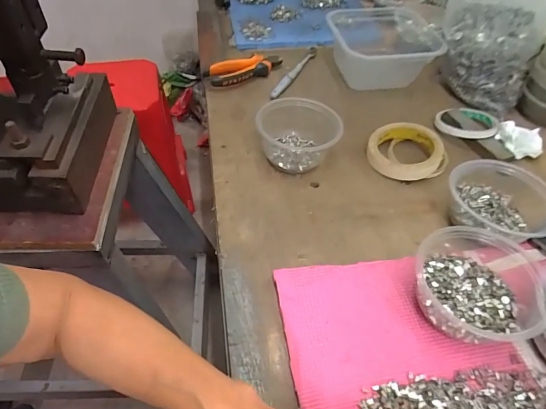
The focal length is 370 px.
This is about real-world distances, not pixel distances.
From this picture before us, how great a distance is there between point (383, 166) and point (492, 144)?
177 mm

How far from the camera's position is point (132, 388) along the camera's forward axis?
29.9cm

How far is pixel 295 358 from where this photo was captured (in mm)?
364

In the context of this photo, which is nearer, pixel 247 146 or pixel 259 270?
pixel 259 270

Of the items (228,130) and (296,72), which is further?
(296,72)

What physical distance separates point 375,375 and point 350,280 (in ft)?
0.319

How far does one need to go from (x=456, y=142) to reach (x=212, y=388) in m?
0.505

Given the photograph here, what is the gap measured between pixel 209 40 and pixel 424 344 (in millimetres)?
651

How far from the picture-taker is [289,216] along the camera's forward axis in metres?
0.488

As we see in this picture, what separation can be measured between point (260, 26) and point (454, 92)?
39.3 cm

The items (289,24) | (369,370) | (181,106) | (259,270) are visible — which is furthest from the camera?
(181,106)

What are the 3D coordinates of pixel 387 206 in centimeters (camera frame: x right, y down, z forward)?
(14.9, 0.2, 51.0)

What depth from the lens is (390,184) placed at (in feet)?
1.761

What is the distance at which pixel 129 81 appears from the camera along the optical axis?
108.1 cm

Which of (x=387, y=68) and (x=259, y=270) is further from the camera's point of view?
(x=387, y=68)

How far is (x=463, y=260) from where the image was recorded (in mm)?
416

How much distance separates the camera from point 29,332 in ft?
0.955

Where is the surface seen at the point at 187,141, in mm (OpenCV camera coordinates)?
(-375, -273, 1592)

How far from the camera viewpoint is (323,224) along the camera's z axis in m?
0.483

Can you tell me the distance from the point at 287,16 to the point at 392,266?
2.049ft

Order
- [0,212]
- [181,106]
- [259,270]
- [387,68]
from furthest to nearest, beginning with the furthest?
[181,106] → [387,68] → [0,212] → [259,270]

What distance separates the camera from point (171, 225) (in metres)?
0.934

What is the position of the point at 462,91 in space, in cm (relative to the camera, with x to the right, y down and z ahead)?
(31.9, -19.2, 66.4)
